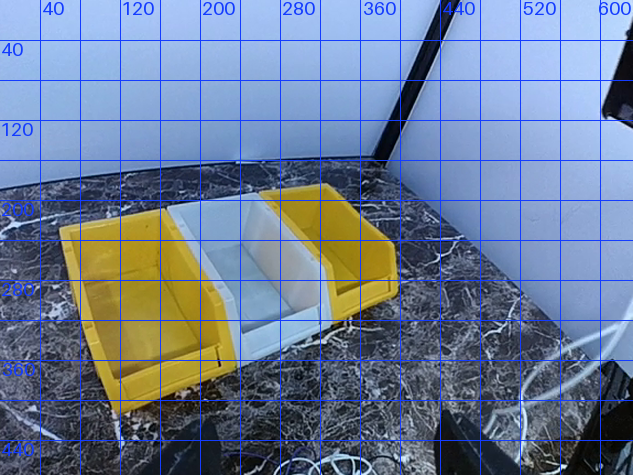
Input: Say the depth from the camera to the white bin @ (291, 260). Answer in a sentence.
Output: The range from the camera to the white bin @ (291, 260) is 421 mm.
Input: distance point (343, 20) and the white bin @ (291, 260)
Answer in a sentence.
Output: distance from point (343, 20) to the white bin @ (291, 260) is roughly 481 mm
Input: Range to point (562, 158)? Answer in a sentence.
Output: The z-distance from the camera to point (562, 158) is 607 mm.
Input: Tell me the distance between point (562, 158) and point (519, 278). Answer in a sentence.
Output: Measured point to point, point (562, 158) and point (519, 278) are 265 mm apart.
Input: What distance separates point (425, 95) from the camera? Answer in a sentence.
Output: From the viewpoint of this photo, point (425, 95) is 831 mm away.
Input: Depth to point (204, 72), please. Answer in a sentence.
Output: From where the picture was taken, point (204, 72) is about 545 mm away.
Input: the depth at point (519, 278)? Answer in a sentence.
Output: From the viewpoint of this photo, point (519, 278) is 717 mm away.
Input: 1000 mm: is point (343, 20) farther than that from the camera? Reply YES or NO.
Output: NO
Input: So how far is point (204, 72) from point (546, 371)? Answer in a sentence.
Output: A string stretched from point (204, 72) to point (546, 371) would measure 714 mm.
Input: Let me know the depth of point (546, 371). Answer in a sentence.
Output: From the lens, point (546, 371) is about 486 mm away.
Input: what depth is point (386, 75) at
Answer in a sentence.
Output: Point (386, 75) has a depth from the camera of 783 mm.
